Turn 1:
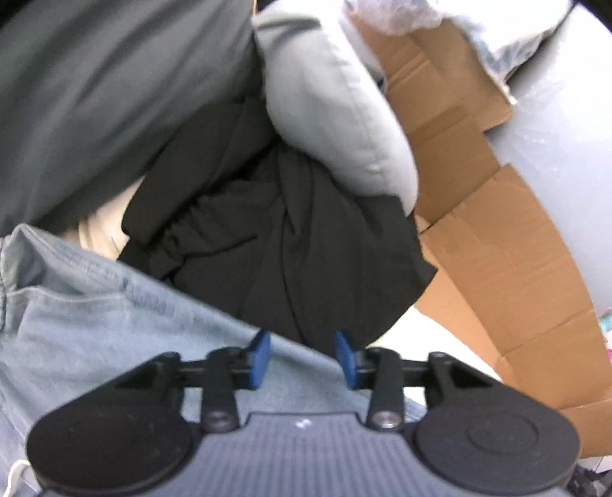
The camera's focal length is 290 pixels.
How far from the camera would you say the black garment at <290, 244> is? It's roughly 21.4 cm from the lens.
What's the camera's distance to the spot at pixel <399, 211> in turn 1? Estimated at 21.6 cm.
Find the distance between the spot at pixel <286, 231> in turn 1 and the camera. Approximately 21.7 cm.
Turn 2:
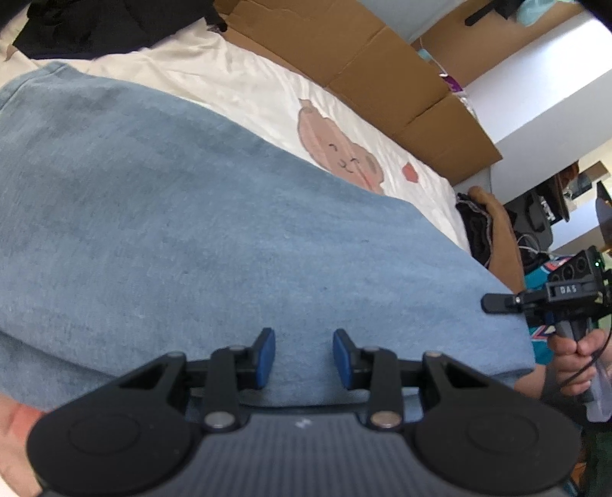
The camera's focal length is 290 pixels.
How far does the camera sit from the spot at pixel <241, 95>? 31.2 cm.
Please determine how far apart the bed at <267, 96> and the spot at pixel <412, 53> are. It's about 37.2 cm.
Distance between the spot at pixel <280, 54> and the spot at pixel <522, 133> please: They're about 63.8 cm apart.
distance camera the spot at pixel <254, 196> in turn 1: 22.4 cm, roughly.
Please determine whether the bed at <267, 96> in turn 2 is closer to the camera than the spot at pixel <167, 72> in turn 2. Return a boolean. False
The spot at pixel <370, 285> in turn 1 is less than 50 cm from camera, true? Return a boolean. True
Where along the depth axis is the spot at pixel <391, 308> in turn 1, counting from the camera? 22.8 cm, roughly.
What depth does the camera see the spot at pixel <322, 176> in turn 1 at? About 21.7 cm.
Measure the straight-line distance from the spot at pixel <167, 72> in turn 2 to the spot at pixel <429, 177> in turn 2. That's roughly 60.1 cm.
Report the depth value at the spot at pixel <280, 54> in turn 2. Roughly 50.0 cm.
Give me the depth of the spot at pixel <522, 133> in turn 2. The depth is 51.1 cm.
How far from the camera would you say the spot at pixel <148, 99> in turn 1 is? Around 17.9 cm.
